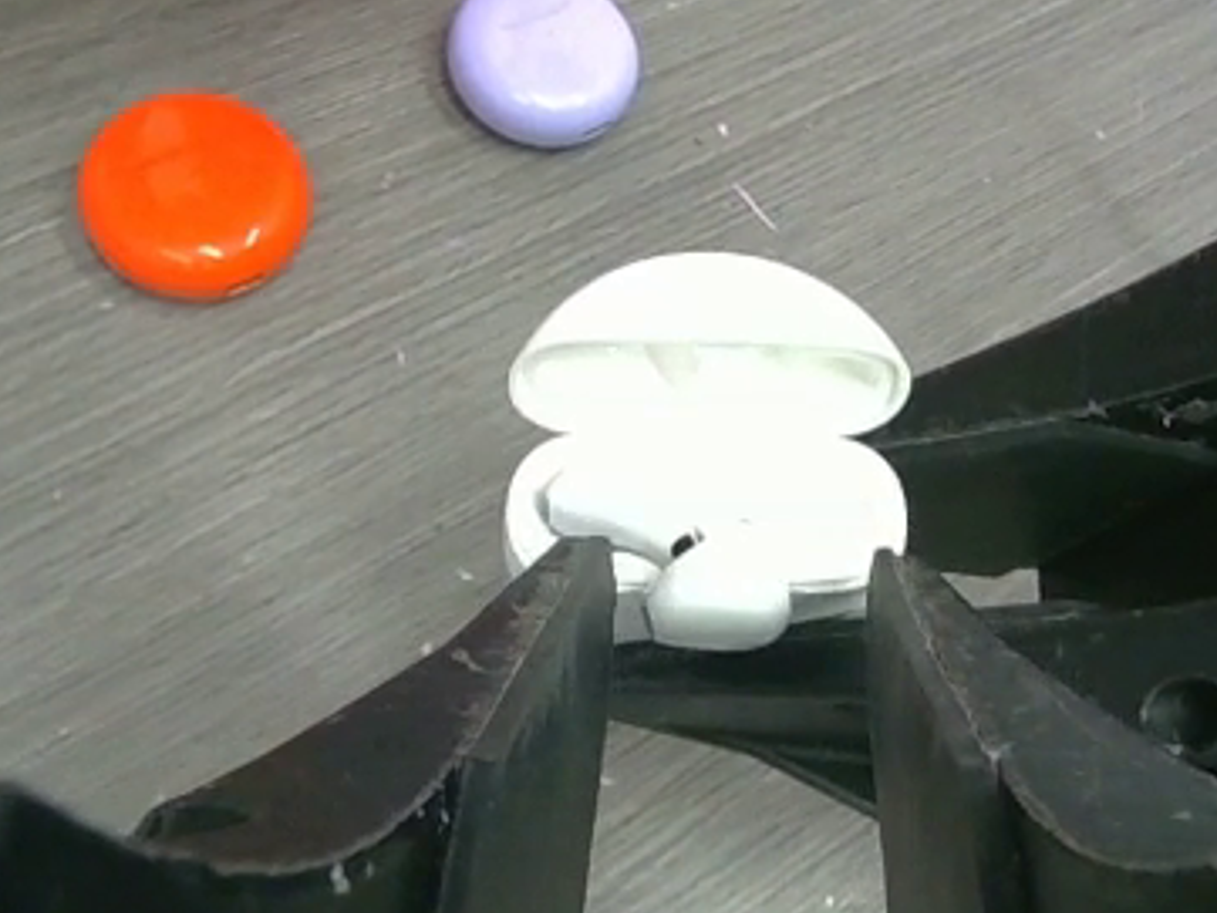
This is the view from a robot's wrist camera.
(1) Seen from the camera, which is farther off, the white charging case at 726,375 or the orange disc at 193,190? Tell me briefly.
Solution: the orange disc
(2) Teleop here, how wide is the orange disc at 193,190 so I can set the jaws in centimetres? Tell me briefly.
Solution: My estimate is 4.8 centimetres.
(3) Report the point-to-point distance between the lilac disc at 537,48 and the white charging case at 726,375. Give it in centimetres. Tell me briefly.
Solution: Close to 20.5 centimetres.
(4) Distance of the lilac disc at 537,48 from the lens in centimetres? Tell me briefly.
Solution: 33.3 centimetres.
